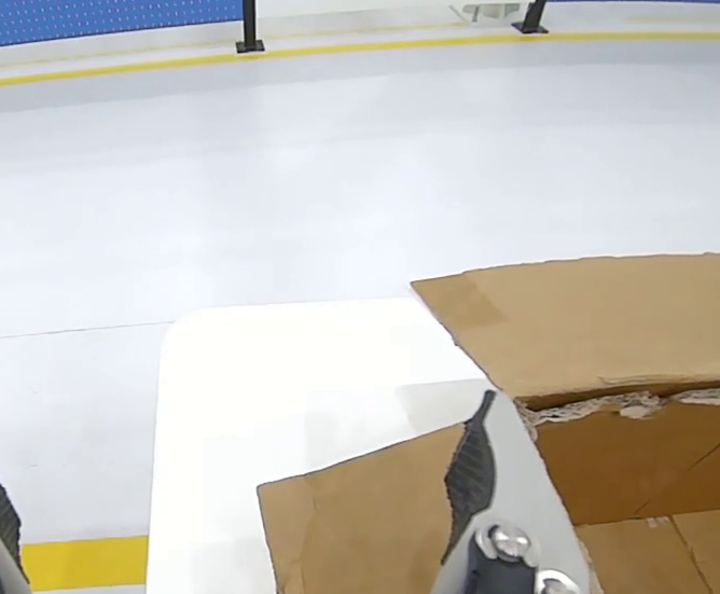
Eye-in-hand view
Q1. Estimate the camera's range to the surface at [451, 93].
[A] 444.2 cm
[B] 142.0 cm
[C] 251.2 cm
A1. [C]

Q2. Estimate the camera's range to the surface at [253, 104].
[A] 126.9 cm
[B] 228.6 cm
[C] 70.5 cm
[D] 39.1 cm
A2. [B]

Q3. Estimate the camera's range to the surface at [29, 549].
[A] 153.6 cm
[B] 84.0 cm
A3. [B]

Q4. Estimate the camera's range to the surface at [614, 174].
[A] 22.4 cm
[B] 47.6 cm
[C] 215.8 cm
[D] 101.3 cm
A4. [C]

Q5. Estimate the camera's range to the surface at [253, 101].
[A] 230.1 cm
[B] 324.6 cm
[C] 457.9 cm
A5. [A]

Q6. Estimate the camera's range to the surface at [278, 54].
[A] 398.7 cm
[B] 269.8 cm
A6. [B]

